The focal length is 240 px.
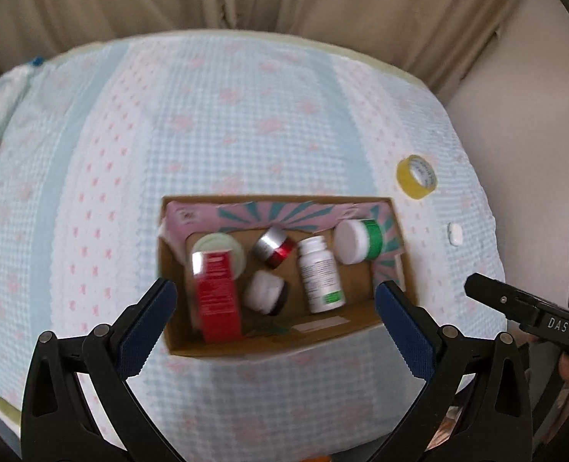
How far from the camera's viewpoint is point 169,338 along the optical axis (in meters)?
0.20

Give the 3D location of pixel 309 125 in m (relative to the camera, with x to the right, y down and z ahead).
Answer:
(0.050, -0.210, 0.437)

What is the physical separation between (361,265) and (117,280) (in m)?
0.38

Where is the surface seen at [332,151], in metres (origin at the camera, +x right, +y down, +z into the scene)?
(0.095, -0.154, 0.432)

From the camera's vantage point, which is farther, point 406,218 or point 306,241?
point 406,218

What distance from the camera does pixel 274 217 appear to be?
310 millimetres

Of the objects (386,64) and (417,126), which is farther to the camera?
(386,64)

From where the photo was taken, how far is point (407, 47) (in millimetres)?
588

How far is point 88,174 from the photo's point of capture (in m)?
0.29

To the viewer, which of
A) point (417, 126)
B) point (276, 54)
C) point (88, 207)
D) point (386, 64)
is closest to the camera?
point (88, 207)

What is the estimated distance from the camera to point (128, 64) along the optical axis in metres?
0.38

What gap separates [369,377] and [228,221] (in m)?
0.33

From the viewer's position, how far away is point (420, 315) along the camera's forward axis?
79 mm

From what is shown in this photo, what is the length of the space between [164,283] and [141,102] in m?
0.45

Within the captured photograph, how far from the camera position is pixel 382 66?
61.6cm

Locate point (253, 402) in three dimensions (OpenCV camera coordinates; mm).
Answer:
(-41, 243, 266)

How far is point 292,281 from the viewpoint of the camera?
33.2cm

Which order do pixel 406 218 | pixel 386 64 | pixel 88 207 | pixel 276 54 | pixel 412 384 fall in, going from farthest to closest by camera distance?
pixel 386 64, pixel 276 54, pixel 406 218, pixel 412 384, pixel 88 207

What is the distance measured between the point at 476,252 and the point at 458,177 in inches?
8.72

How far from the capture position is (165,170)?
1.101 ft

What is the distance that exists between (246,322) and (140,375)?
0.18 m

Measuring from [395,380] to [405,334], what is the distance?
0.36m

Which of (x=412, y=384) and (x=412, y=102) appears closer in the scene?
(x=412, y=384)
